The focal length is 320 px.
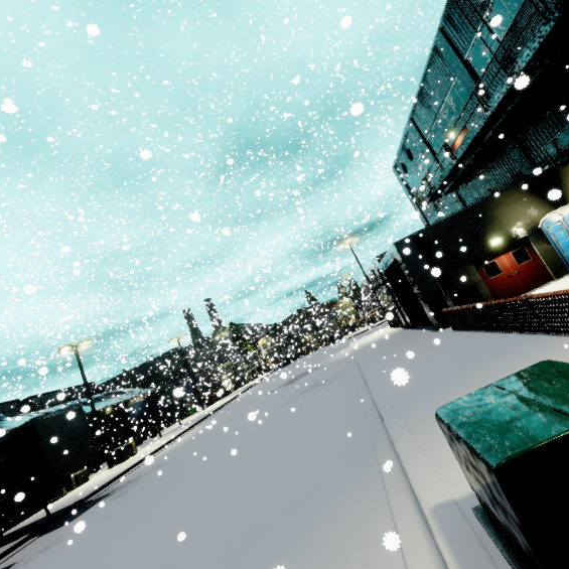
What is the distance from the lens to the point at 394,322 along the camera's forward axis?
1173 inches

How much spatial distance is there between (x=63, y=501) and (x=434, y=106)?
34.0m

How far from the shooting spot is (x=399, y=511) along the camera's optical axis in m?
4.20

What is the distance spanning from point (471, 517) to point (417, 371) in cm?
717

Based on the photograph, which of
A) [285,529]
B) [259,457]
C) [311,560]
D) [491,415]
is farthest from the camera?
[259,457]

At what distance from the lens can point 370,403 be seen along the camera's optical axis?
9755mm

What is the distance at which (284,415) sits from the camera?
14824mm

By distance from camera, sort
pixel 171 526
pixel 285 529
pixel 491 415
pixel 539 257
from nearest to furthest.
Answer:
pixel 491 415
pixel 285 529
pixel 171 526
pixel 539 257

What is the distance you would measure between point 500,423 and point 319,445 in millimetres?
6834

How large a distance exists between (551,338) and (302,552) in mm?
6816

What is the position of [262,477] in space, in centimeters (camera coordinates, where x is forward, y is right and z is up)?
(817, -53, -477)

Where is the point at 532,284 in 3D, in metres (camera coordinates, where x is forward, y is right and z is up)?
(15.31, 12.16, 0.01)

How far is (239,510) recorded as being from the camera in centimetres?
696

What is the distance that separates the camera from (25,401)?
41.4m

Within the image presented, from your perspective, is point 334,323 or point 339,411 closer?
point 339,411

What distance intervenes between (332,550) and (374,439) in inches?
117

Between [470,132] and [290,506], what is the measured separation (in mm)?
16387

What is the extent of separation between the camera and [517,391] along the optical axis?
9.23 feet

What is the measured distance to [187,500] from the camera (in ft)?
30.6

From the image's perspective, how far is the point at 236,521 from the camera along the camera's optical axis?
6486 millimetres

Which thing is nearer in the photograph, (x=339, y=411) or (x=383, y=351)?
(x=339, y=411)

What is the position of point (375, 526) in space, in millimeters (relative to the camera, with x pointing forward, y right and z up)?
(4272, 1194, -3148)

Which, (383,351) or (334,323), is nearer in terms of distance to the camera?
(383,351)
